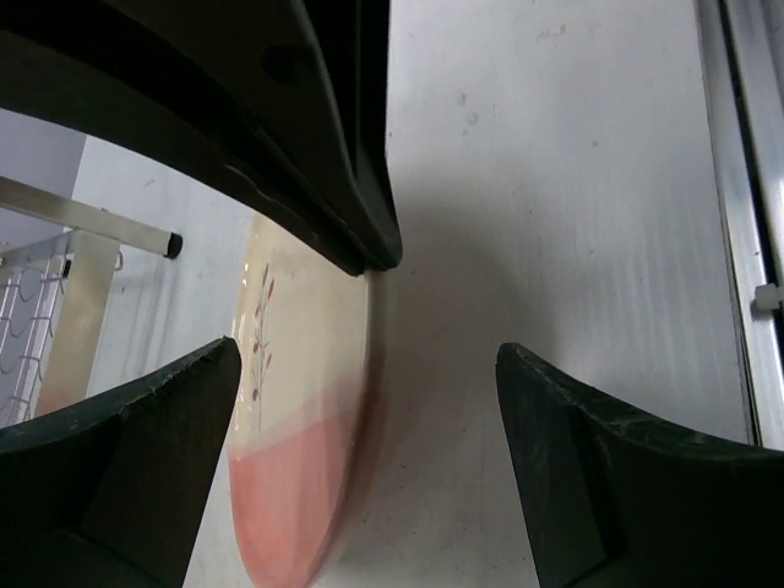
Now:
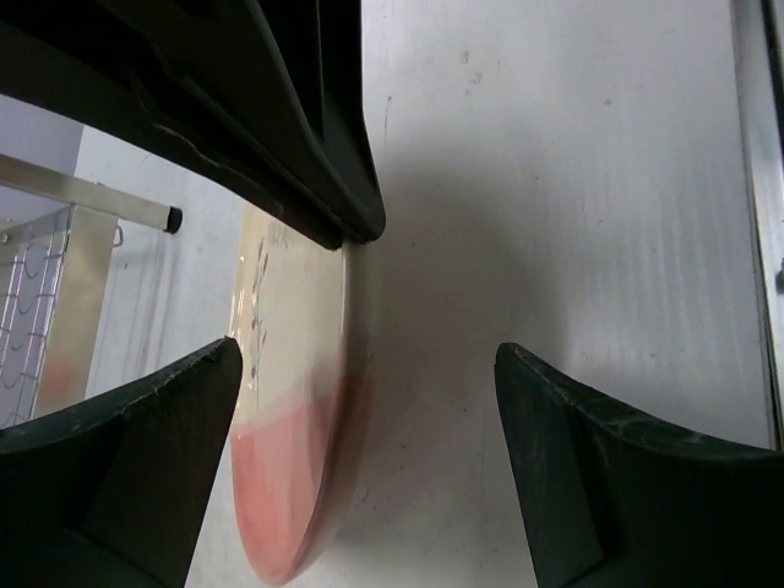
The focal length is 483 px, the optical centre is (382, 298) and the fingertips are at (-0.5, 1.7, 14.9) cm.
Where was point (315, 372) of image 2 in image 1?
[327, 392]
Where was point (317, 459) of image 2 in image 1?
[334, 472]
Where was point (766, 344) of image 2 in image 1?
[743, 367]
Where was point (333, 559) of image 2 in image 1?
[332, 583]
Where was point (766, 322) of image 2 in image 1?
[743, 346]
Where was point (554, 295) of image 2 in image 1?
[549, 319]
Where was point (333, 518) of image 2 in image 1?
[346, 532]
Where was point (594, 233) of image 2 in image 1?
[585, 262]
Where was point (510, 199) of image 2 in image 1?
[506, 228]
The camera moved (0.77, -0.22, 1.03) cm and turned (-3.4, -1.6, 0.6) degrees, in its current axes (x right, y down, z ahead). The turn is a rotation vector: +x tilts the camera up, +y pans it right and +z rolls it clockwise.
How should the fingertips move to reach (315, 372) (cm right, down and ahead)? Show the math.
Match in image 1: (327, 392)
Lens distortion: small
Without the rotation = (327, 392) rotated by (3.4, 1.6, -0.6) degrees = (342, 363)
Shift in x = 342 - 315 = 27 px
Pixels from centre = 342 - 382 = -40 px
Depth = (focal length · move right - pixels from centre · move ahead) / shift = (483 · 0.77 - (-40) · 1.03) / 27 = (371.91 - (-41.2)) / 27 = 413.11 / 27 = 15.3 cm
Right of the camera = (x - centre x) · depth / focal length = (315 - 382) · 15.3 / 483 = -2.1 cm
Down from the camera = (y - centre y) · depth / focal length = (372 - 298) · 15.3 / 483 = 2.3 cm
Offset = (right, down, depth) - fingertips = (-2.1, 2.3, 15.3) - (-0.5, 1.7, 14.9) = (-1.6, 0.6, 0.4) cm
Between the fingers? yes
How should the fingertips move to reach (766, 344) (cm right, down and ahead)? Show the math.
Match in image 1: (743, 367)
Lens distortion: small
Without the rotation = (743, 367) rotated by (3.4, 1.6, -0.6) degrees = (763, 335)
Shift in y = 335 - 344 = -9 px, too small to triangulate
Estimated depth ≈ 14.3 cm
Right of the camera = (x - centre x) · depth / focal length = (766 - 382) · 14.3 / 483 = 11.4 cm
Down from the camera = (y - centre y) · depth / focal length = (344 - 298) · 14.3 / 483 = 1.4 cm
Offset = (right, down, depth) - fingertips = (11.4, 1.4, 14.3) - (-0.5, 1.7, 14.9) = (11.9, -0.3, -0.6) cm
Between the fingers? no
